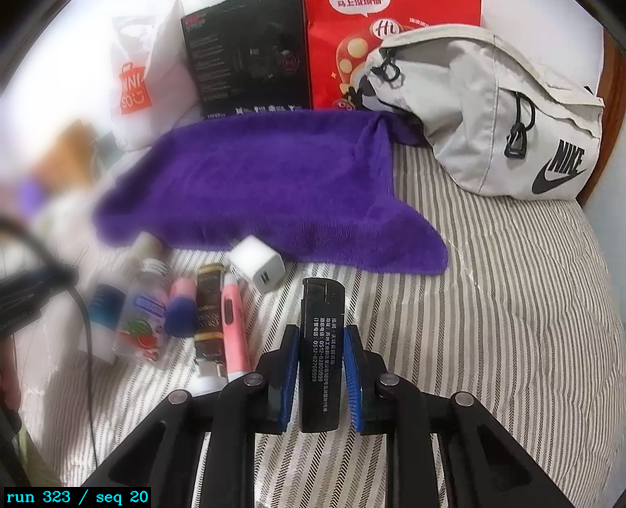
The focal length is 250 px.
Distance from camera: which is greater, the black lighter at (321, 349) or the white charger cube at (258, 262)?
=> the white charger cube
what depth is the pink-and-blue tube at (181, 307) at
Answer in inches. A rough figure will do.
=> approximately 6 inches
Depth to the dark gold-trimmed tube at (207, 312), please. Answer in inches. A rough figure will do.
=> approximately 6 inches
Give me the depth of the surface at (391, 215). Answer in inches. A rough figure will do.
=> approximately 6 inches
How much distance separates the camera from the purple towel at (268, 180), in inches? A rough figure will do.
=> approximately 10 inches
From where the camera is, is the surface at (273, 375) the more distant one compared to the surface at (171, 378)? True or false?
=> false
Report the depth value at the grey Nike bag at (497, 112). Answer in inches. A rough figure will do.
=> approximately 6 inches
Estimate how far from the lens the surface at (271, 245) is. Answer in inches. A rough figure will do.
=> approximately 7 inches
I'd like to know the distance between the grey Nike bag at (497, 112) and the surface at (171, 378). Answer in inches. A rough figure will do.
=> approximately 13 inches
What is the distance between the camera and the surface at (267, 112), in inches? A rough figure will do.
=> approximately 12 inches
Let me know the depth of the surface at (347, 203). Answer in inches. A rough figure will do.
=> approximately 8 inches
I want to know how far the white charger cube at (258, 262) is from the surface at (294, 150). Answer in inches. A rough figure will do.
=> approximately 7 inches
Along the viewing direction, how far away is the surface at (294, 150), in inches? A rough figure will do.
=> approximately 11 inches
